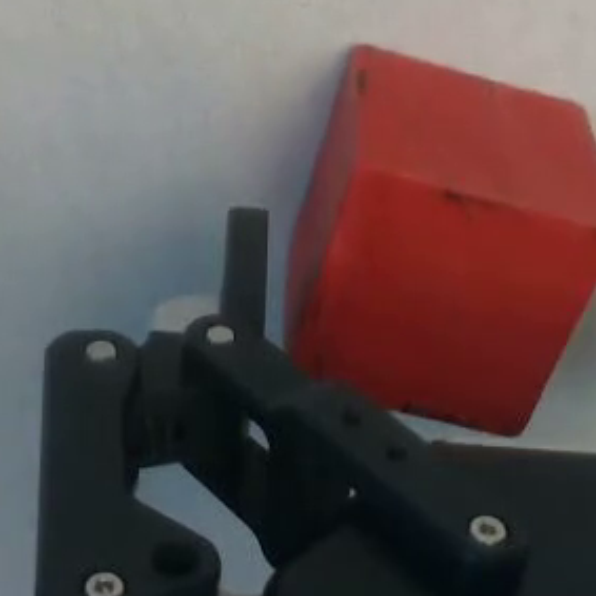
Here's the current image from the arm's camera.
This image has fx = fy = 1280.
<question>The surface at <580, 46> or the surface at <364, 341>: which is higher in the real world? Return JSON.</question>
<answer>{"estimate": "surface at <364, 341>"}</answer>
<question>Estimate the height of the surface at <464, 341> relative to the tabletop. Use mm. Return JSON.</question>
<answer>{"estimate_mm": 51}</answer>
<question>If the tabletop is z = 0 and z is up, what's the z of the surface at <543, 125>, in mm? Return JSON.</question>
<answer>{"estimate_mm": 18}</answer>
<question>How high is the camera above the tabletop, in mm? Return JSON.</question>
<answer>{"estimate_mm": 243}</answer>
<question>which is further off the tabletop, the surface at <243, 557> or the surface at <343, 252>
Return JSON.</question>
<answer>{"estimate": "surface at <343, 252>"}</answer>
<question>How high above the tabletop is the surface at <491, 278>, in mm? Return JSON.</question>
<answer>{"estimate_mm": 51}</answer>
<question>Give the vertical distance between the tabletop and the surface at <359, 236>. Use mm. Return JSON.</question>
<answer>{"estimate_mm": 52}</answer>
